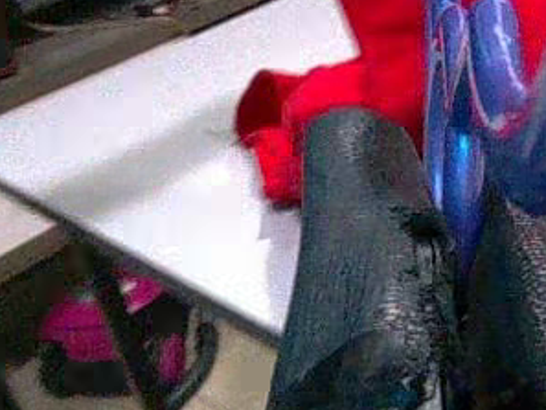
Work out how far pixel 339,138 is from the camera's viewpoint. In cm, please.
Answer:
8.1
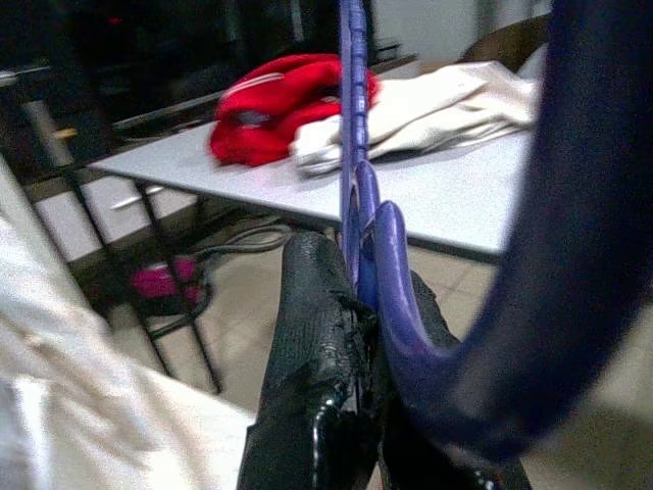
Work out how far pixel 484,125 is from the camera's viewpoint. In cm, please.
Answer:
55.7
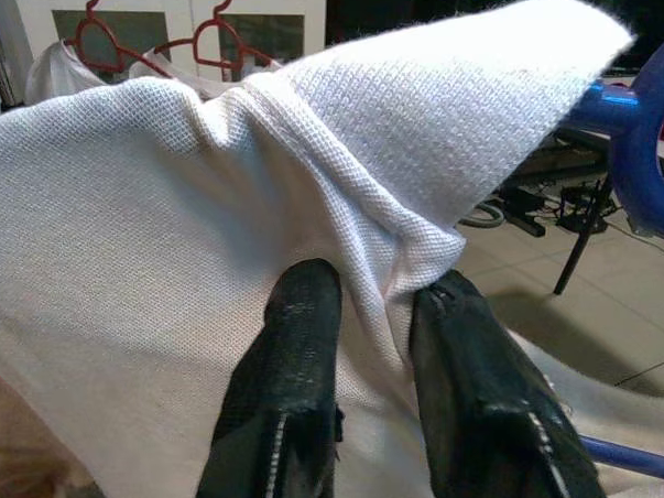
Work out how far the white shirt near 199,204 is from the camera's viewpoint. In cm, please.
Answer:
9.5
